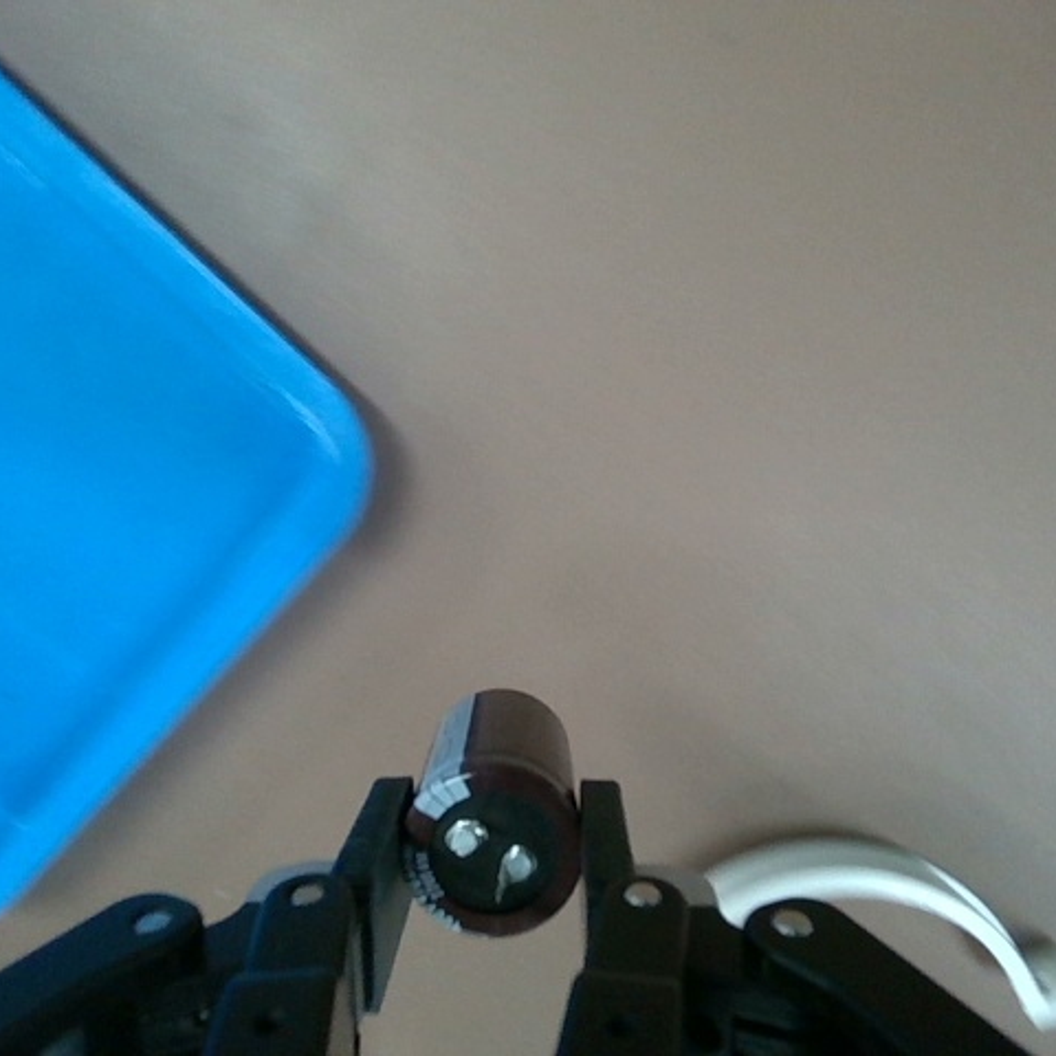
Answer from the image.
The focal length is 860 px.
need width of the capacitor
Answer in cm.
The capacitor: about 2.8 cm.
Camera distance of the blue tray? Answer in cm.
Roughly 32.2 cm from the viewpoint.
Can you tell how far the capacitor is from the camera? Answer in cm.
Close to 14.0 cm.
